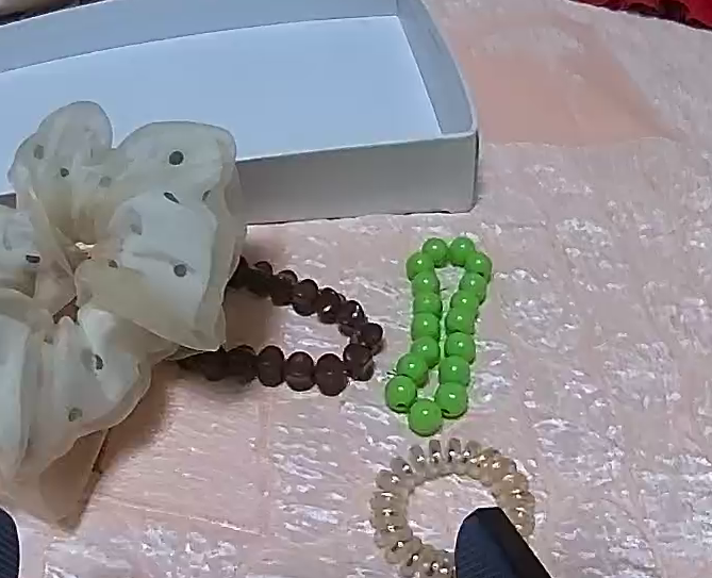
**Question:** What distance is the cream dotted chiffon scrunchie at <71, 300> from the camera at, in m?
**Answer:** Roughly 0.168 m

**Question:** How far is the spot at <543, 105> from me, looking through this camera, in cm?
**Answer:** Roughly 30.4 cm

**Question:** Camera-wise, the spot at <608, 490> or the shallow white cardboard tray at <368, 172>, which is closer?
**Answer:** The spot at <608, 490>

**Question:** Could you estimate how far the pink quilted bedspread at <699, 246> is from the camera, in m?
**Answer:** Roughly 0.234 m

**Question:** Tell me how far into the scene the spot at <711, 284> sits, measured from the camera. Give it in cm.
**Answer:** Roughly 21.9 cm

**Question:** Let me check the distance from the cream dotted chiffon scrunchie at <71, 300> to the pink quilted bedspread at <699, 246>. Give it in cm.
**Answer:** Roughly 22.5 cm

